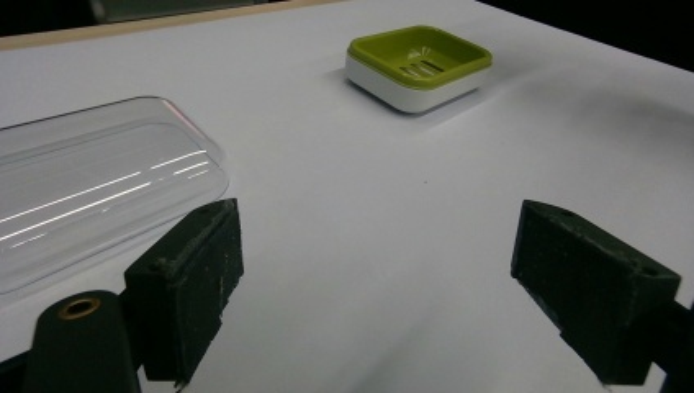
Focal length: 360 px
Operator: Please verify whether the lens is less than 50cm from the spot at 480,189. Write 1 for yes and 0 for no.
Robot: 1
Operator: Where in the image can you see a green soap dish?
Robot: 419,66
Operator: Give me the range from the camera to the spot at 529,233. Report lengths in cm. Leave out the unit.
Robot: 9.2
